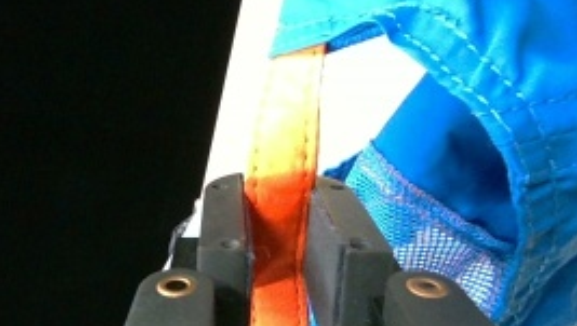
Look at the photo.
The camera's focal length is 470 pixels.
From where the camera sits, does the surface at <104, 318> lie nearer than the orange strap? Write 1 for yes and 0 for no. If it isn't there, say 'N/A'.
0
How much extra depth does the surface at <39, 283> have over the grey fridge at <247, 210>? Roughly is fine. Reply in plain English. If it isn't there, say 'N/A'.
N/A
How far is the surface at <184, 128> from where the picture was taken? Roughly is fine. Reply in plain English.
Close to 131 centimeters.
